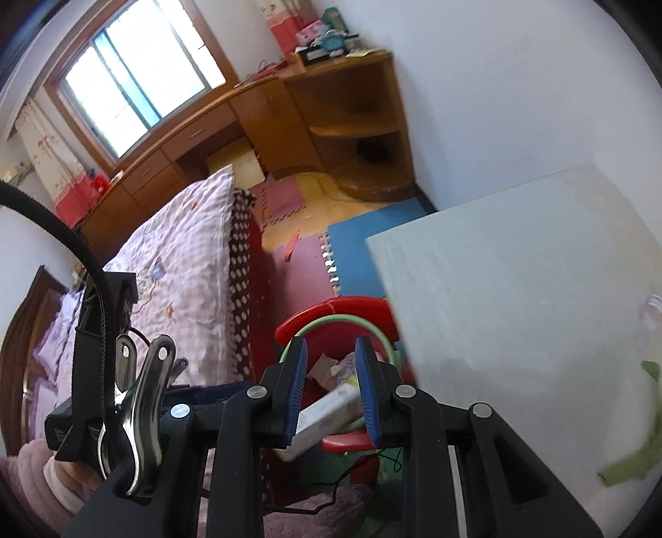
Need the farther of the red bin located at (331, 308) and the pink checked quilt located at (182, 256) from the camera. It's the pink checked quilt.
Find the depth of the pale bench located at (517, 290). It's roughly 17.6 cm from the lens.
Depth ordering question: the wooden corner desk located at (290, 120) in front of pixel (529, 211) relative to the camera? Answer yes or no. no
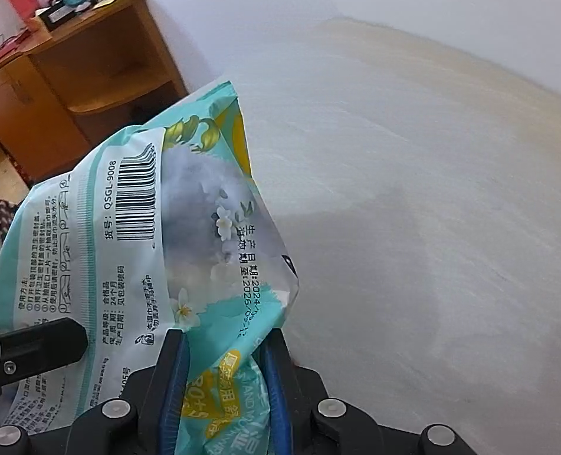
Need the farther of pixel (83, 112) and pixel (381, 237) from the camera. It's pixel (83, 112).
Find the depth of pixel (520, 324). It's roughly 15.5 cm from the lens.
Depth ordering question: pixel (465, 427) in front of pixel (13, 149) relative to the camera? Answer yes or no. yes
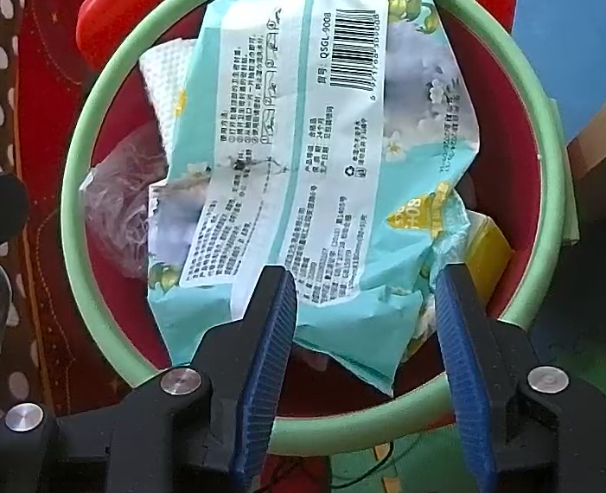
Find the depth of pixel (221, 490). It's roughly 8.1 cm from the lens.
